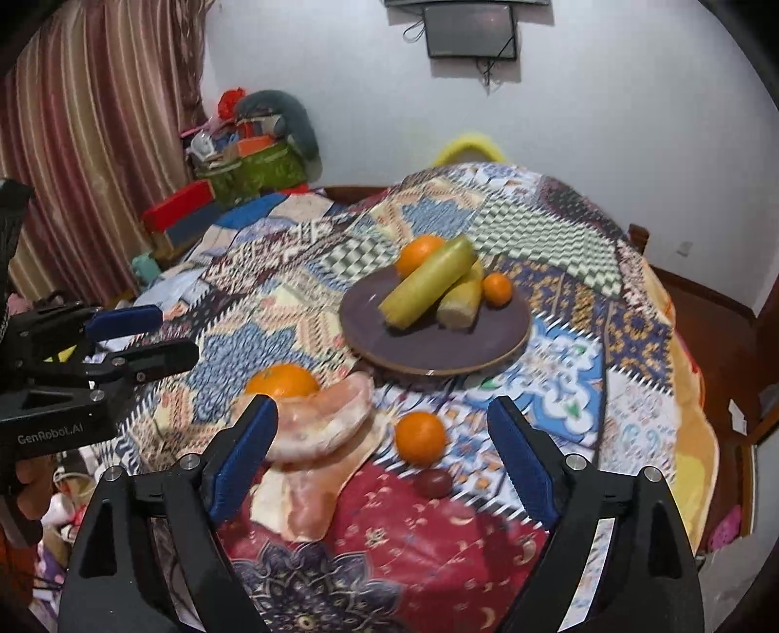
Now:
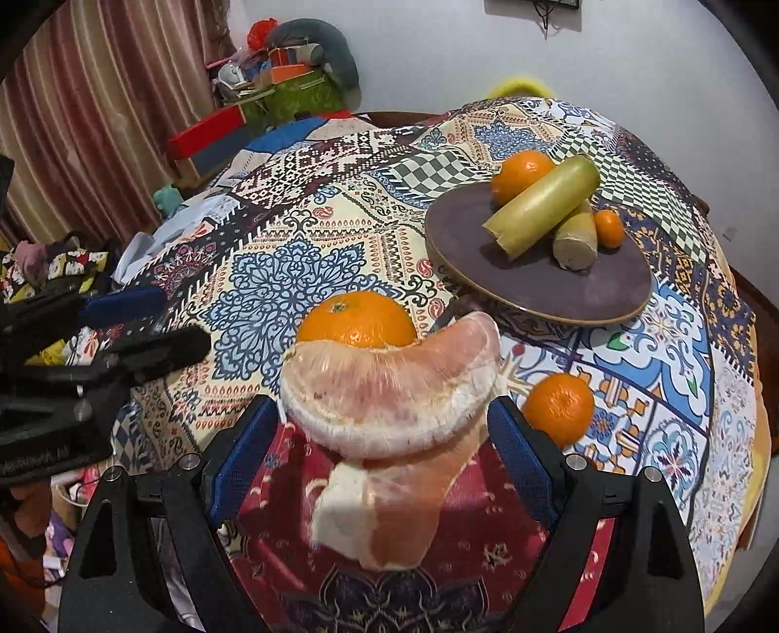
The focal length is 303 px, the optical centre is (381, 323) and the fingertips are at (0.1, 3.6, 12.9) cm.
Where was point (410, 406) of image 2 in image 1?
[302, 431]
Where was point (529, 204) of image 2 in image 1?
[412, 286]
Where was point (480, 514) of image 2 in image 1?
[364, 508]
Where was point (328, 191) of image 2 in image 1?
[272, 283]
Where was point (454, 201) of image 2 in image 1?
[364, 287]
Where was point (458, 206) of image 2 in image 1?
[367, 291]
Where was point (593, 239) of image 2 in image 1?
[469, 304]
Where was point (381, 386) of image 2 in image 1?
[286, 420]
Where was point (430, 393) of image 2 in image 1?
[314, 423]
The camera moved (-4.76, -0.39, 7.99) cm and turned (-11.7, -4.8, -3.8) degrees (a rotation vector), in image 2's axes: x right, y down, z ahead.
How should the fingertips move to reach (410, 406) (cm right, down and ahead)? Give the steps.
Same point in image 1: (302, 431)
Lens distortion: too large to triangulate
Estimated depth ≈ 10.9 cm
Right of the camera = (x − centre x) × depth ÷ focal length = (410 − 381) × 10.9 ÷ 303 = 1.0 cm
Down from the camera = (y − centre y) × depth ÷ focal length = (406 − 323) × 10.9 ÷ 303 = 3.0 cm
Offset = (right, down, depth) − fingertips = (1.0, 3.0, 10.9) − (0.1, 3.6, 12.9) = (0.9, -0.6, -2.0) cm
Between the fingers? maybe
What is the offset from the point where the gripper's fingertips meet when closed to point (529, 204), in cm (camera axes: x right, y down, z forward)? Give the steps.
Same point in image 1: (412, 286)
Lens distortion: too large to triangulate
Estimated depth ≈ 18.0 cm
Right of the camera ≈ 10.3 cm
Down from the camera ≈ -8.2 cm
Offset = (right, down, depth) − fingertips = (10.3, -8.2, 18.0) − (0.1, 3.6, 12.9) = (10.2, -11.8, 5.1) cm
Between the fingers? no
